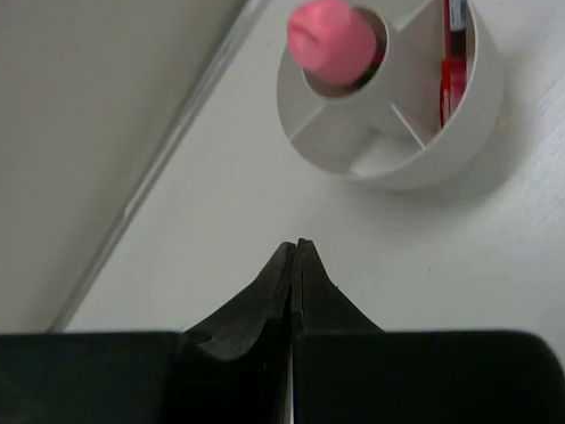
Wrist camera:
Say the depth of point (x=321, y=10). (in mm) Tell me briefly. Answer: Somewhere near 230mm.
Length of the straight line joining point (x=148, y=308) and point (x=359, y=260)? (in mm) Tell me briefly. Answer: Just about 298mm.
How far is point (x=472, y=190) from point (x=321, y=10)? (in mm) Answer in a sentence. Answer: I'd say 178mm.
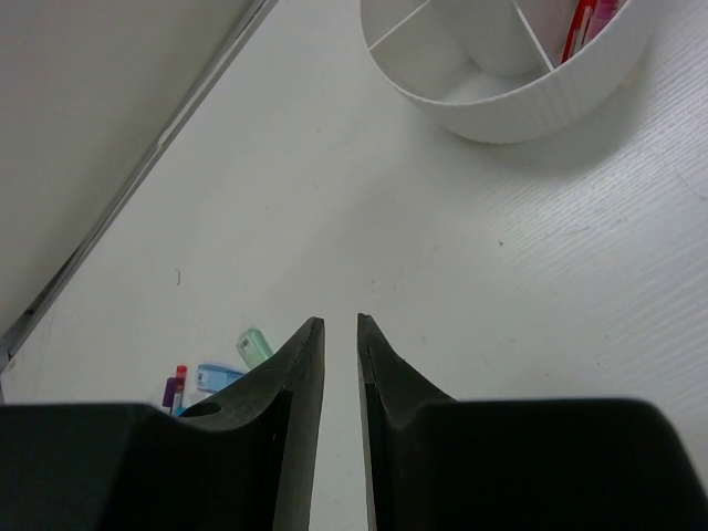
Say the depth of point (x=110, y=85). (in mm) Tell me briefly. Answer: Somewhere near 468mm.
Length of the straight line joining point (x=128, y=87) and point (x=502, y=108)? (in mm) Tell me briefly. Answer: Just about 437mm.
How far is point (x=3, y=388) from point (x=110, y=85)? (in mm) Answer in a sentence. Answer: I'd say 584mm.
